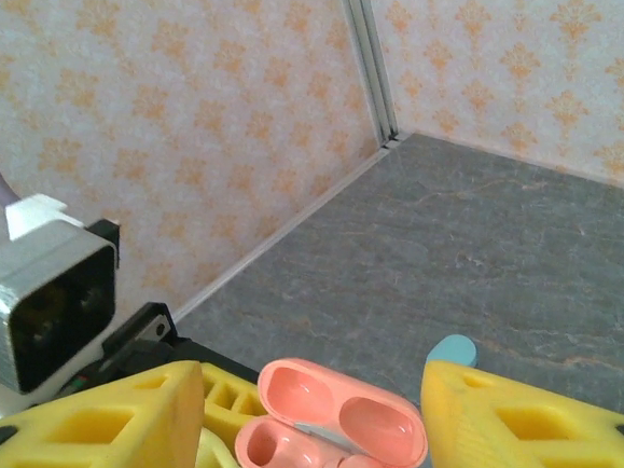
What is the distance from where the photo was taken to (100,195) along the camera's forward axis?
61.2 cm

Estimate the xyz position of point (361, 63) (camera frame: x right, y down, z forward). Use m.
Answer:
(0.095, -0.328, 0.797)

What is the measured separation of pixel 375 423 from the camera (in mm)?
140

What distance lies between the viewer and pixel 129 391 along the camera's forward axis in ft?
0.25

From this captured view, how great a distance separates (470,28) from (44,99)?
600mm

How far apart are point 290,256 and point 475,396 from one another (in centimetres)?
62.3

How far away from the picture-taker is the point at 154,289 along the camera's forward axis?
723 millimetres

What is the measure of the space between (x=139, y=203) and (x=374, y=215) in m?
0.38

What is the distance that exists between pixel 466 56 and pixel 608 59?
20.3 centimetres

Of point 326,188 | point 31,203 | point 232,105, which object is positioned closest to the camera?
point 31,203

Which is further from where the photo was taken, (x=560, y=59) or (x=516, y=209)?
(x=516, y=209)

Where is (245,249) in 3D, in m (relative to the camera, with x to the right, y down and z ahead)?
(-0.128, 0.030, 0.811)

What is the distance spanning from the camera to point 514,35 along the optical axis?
57.4 cm

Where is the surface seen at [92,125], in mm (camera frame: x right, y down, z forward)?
(-301, -148, 569)

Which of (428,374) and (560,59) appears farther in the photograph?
(560,59)

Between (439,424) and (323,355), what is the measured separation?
1.543 feet

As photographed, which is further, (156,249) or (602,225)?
(156,249)

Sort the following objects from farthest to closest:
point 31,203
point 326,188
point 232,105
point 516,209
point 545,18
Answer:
point 326,188 → point 232,105 → point 516,209 → point 545,18 → point 31,203

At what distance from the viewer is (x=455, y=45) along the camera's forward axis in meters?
0.66

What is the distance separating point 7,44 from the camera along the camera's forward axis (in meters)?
0.48

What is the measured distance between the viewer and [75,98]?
54.6cm

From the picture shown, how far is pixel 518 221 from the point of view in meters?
0.59

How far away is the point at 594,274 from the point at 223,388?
0.50 m
